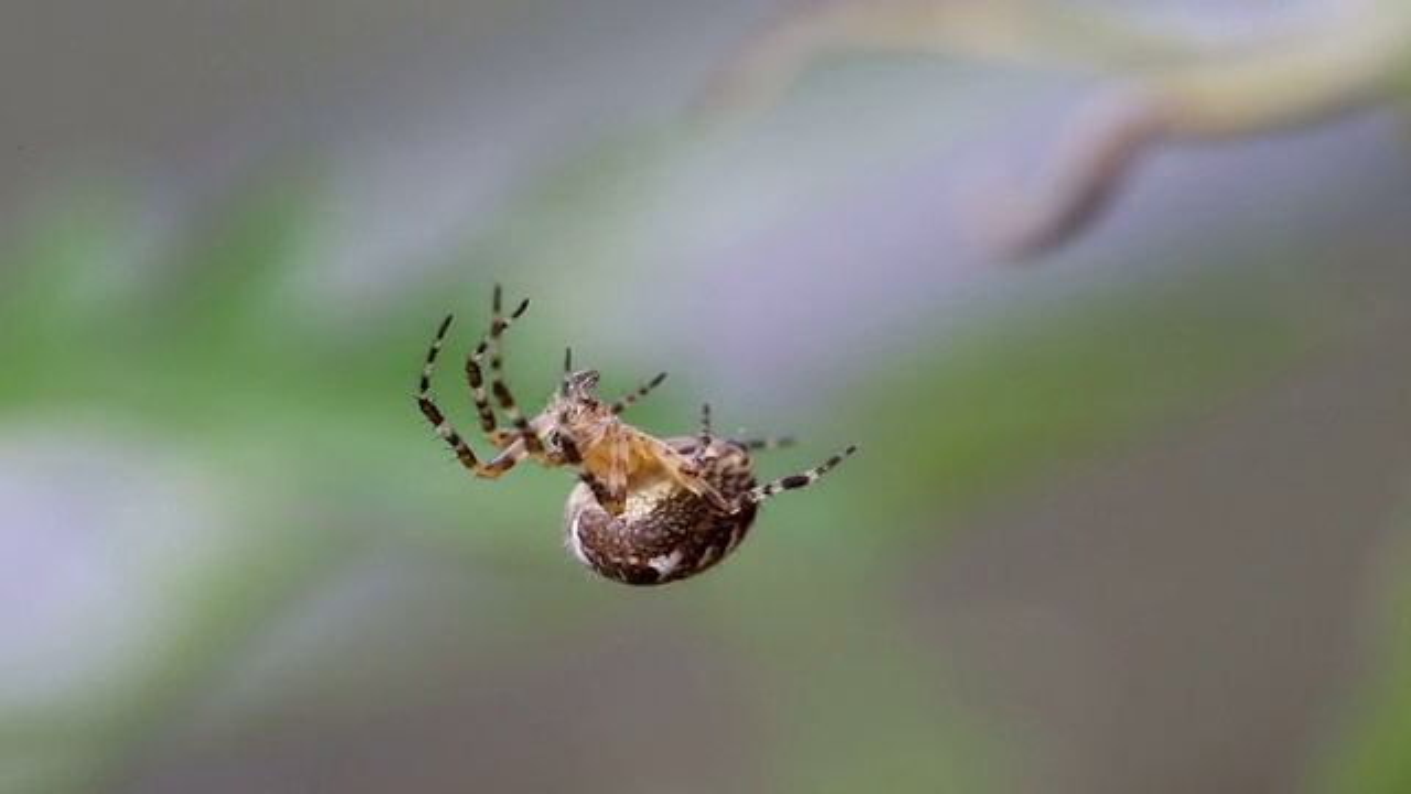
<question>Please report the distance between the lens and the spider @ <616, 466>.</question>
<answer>Around 148 millimetres</answer>
